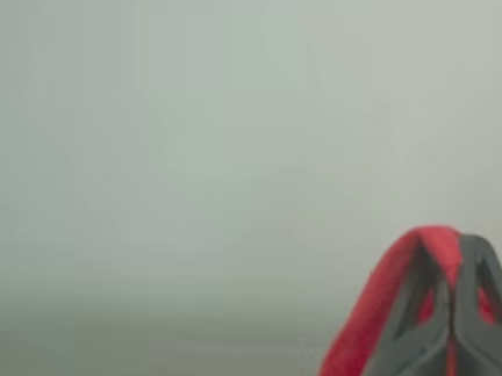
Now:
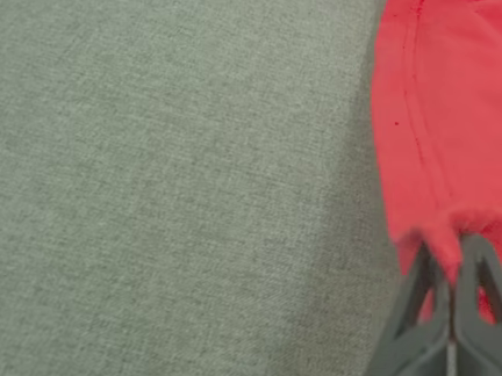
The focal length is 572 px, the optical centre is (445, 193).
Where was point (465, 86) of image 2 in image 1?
out of view
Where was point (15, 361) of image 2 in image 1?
out of view
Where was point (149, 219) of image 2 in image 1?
out of view
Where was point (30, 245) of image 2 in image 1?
out of view
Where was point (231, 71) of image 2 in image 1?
out of view
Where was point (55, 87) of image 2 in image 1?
out of view
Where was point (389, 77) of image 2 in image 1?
out of view
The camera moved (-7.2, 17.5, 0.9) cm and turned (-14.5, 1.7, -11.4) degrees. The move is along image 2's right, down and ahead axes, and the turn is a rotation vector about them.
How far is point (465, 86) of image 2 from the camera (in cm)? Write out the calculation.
Same point in image 1: out of view, so can't triangulate
Depth: about 24.6 cm
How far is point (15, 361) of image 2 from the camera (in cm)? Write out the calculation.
Same point in image 1: out of view, so can't triangulate
Depth: about 13.8 cm
